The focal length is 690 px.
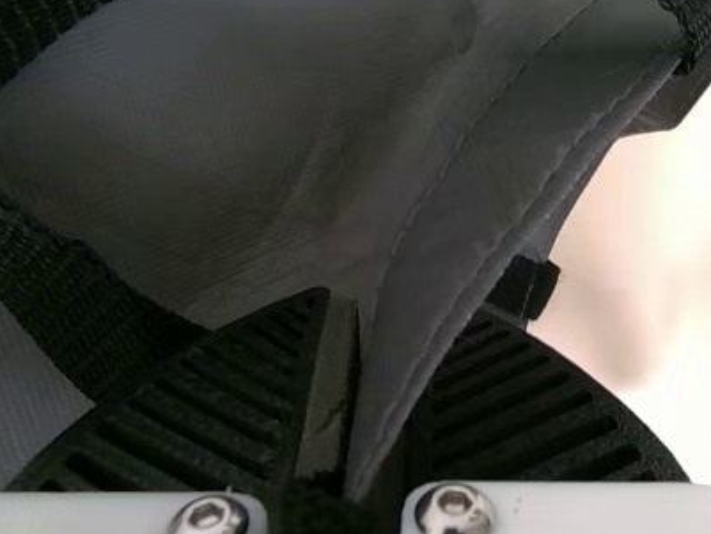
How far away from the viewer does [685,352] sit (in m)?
0.380

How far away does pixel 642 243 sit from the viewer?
0.384 meters

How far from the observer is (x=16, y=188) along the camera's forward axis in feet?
0.715

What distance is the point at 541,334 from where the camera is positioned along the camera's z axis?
35.4 centimetres

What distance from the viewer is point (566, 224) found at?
0.370m
